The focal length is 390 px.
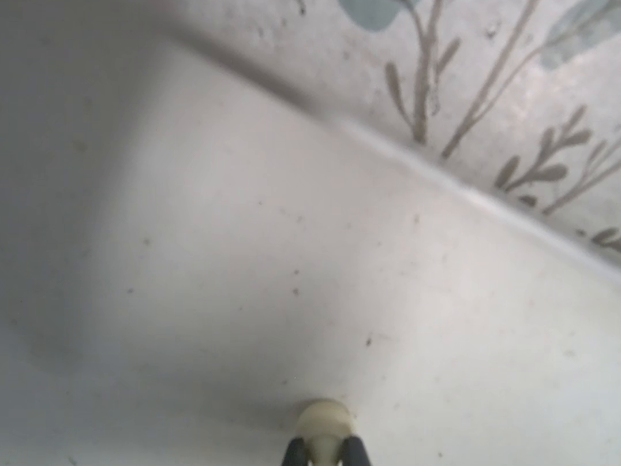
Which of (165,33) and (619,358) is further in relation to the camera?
(619,358)

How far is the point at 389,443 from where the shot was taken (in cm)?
10.7

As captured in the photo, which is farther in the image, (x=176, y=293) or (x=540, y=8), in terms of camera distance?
(x=176, y=293)

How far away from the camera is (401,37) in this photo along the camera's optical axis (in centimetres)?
6.5

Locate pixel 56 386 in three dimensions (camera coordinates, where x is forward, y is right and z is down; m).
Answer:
(0.105, -0.068, 0.038)

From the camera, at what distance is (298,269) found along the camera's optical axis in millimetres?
84

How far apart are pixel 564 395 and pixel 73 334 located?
123mm

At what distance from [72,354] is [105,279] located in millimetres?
26

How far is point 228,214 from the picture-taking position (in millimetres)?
79

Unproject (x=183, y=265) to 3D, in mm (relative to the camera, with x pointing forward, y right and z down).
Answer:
(85, -27, 7)

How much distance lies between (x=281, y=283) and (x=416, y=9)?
55 millimetres

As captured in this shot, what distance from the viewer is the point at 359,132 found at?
71mm

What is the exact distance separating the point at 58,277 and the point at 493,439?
0.382 ft

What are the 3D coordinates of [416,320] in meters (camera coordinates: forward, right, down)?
(0.088, 0.024, 0.019)

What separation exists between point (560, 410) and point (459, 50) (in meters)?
0.089

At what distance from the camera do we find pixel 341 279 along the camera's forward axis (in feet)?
0.276

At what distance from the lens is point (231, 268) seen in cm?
8.5

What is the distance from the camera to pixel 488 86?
6.7cm

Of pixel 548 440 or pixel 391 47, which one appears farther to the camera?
pixel 548 440

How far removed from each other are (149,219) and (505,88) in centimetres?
7.2

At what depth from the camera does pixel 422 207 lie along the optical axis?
0.076m
